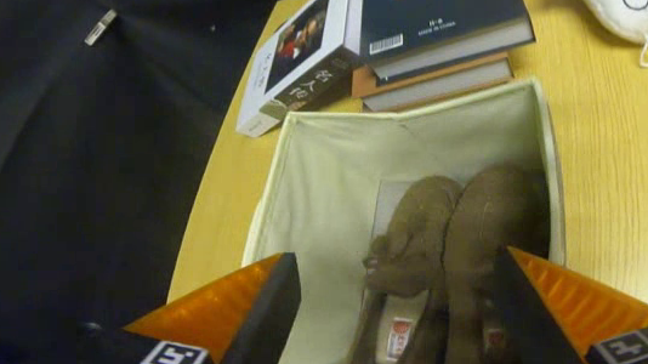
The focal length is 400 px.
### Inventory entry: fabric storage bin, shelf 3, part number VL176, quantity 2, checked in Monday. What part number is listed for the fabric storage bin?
The part number listed is VL176.

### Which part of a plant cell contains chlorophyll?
The chloroplasts

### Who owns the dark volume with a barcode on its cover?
Can't tell from the photo

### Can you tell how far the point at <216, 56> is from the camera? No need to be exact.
Measured from the camera, the point at <216, 56> is 1035 millimetres away.

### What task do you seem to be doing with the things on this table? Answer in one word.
Storing

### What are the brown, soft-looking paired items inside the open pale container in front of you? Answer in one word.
Shoes

